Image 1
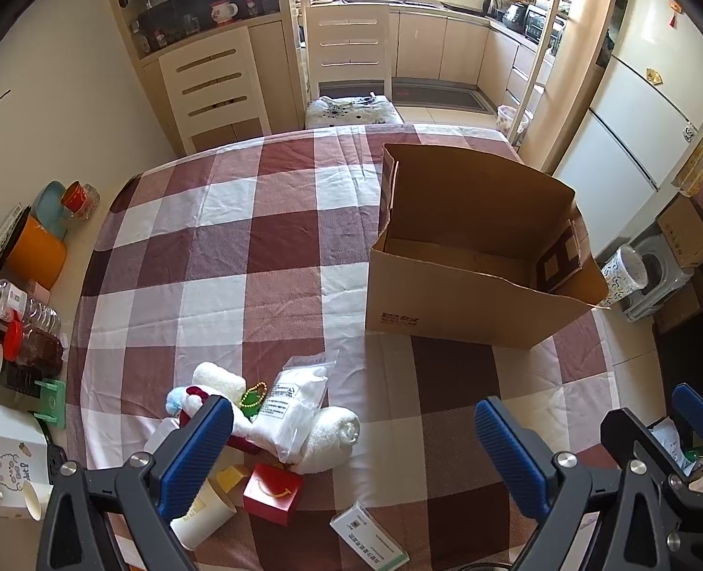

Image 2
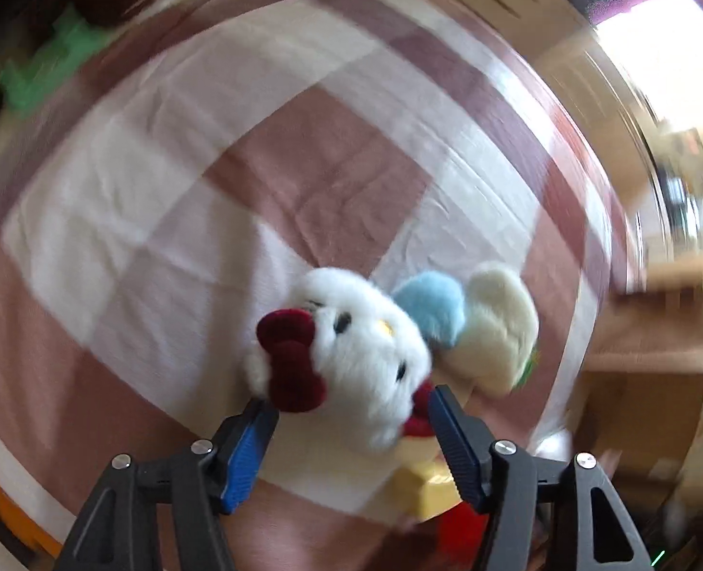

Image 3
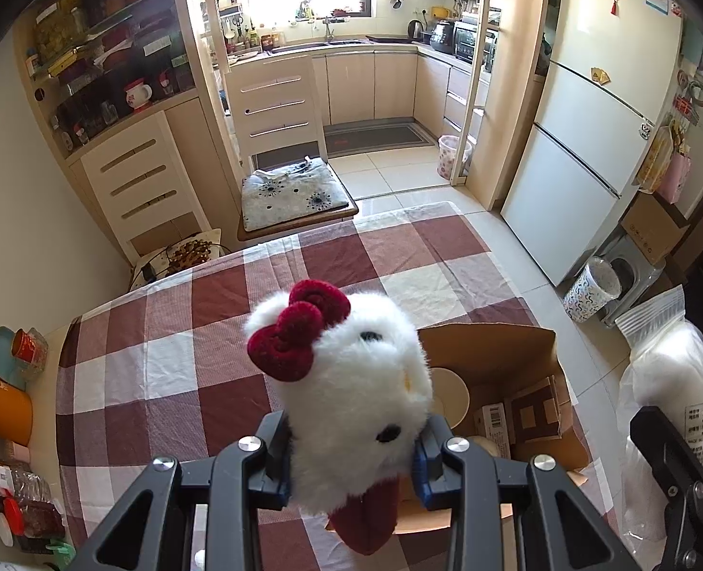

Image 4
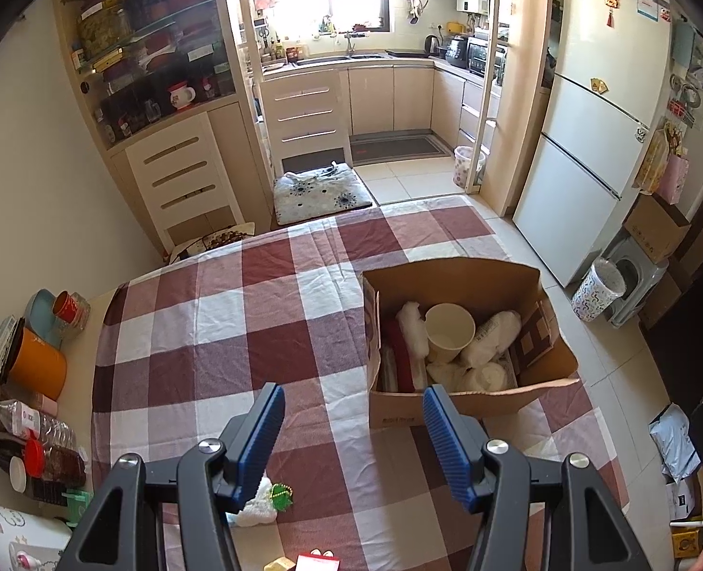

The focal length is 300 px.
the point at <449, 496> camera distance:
29.6 centimeters.
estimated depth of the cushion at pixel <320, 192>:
119.9 centimeters.
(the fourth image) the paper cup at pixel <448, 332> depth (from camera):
38.1 centimeters.
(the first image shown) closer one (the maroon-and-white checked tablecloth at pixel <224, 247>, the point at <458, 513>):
The point at <458, 513>.
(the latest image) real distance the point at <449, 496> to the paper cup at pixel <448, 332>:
22.7 centimeters.
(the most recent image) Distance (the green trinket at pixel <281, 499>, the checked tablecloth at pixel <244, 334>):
27.3 centimeters.
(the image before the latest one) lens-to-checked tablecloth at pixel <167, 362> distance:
38.7 centimeters.
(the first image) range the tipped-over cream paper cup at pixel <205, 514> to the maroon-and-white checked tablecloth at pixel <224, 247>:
36.3 centimeters.
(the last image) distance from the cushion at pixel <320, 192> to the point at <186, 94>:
71.0 centimeters.
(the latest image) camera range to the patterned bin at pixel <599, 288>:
104.2 centimeters.
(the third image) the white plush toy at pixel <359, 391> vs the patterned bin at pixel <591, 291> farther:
The patterned bin.
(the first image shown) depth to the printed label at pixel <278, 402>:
25.5 centimeters.
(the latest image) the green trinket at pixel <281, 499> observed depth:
29.1 centimeters.
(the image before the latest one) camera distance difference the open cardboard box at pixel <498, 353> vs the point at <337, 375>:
19.5 centimeters.
